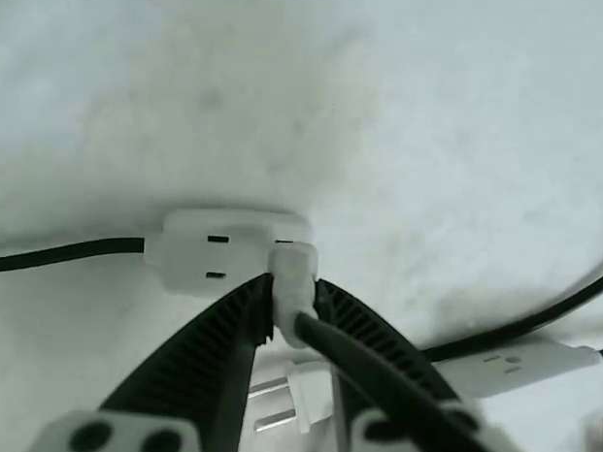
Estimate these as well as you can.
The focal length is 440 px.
Question: Depth estimate for pixel (379, 15), please. [cm] Format: JSON
Answer: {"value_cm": 16.7}

Question: Does pixel (57, 371) sit beyond the 10 cm mark from the camera? Format: JSON
Answer: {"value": true}

Question: What's the distance from my viewpoint to pixel (410, 181)? [cm] Format: JSON
Answer: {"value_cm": 17.2}

